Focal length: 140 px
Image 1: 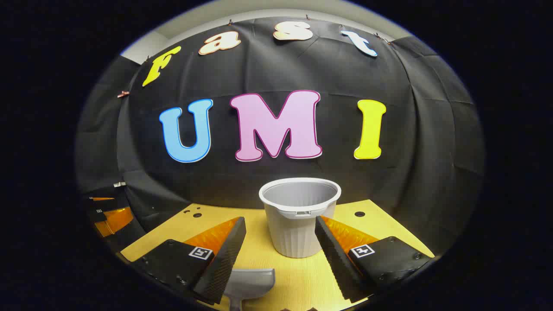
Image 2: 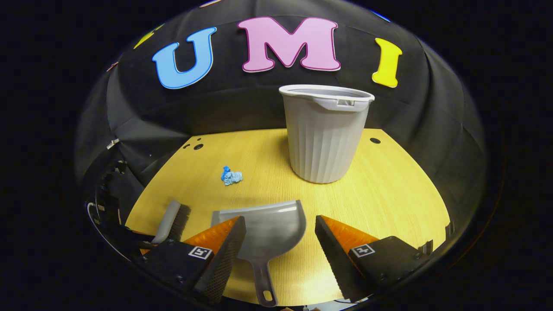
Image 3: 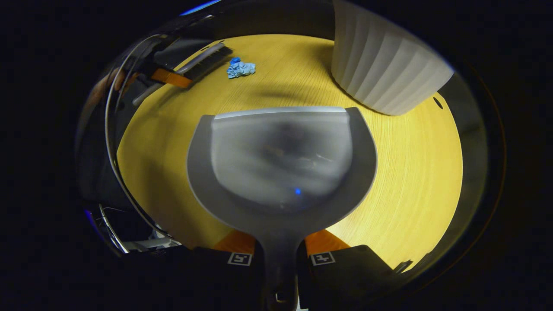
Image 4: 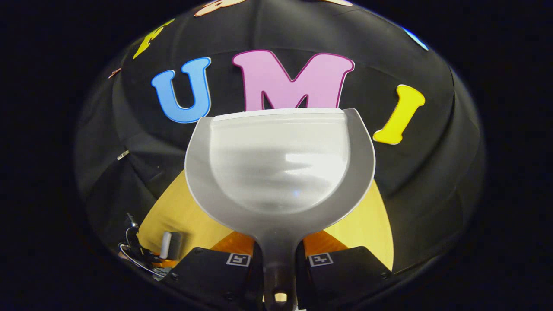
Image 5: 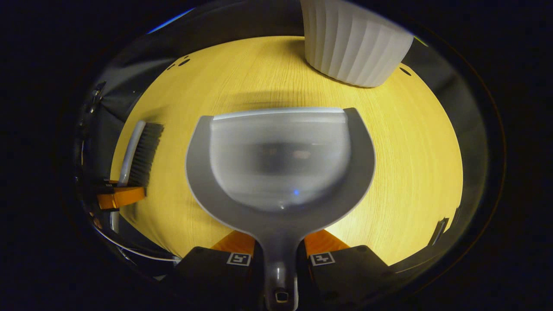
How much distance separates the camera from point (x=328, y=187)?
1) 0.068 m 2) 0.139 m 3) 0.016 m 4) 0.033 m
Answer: 2
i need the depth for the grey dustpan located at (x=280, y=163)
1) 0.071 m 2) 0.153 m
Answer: 2
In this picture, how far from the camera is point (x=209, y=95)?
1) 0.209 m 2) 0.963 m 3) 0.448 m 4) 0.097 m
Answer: 1
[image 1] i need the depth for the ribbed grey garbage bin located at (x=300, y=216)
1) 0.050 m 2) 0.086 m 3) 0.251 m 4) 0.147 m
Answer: 3
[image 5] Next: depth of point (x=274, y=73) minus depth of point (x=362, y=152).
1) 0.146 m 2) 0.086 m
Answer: 2
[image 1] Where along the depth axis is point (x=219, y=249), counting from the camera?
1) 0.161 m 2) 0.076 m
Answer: 2
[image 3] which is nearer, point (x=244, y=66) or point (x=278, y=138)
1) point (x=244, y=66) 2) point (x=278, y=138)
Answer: 2
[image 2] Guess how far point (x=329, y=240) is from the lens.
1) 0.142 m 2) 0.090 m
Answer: 2
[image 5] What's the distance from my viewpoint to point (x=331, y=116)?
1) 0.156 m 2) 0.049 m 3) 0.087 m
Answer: 1
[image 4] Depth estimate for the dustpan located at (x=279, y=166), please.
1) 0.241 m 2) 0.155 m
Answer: 2
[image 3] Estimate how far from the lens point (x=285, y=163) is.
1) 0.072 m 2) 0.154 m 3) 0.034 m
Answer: 2
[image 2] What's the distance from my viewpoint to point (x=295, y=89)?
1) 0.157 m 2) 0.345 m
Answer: 2
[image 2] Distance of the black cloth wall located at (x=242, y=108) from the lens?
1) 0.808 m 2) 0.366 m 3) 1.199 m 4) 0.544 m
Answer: 4
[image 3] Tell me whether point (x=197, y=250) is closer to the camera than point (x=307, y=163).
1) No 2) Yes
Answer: 2
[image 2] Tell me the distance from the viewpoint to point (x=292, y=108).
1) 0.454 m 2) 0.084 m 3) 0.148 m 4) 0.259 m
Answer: 4
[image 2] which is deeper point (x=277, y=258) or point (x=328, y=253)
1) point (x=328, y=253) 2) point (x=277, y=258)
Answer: 2
